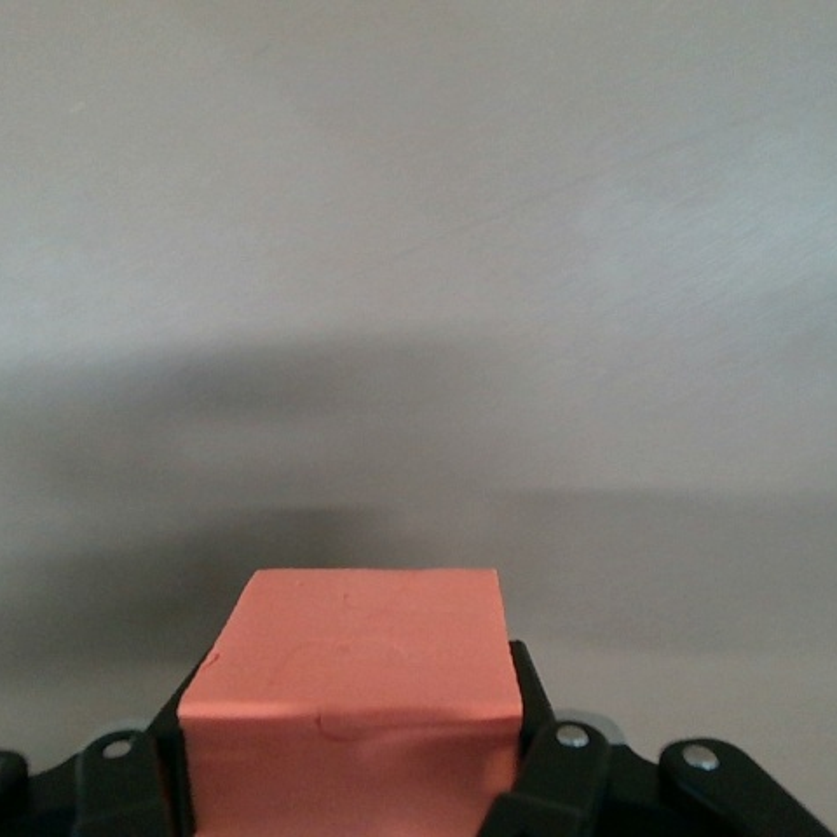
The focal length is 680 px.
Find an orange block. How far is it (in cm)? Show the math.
Position in the image: (351, 705)
Edges: (180, 703), (520, 703)
Span in pixels = 520 - 180 = 340 px
True span ≈ 6.2 cm
Depth = focal length * true span / span in pixels = 680 * 6.2 / 340 = 12.4 cm
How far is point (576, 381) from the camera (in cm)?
26.5
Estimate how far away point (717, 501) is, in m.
0.267
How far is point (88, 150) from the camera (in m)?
0.274
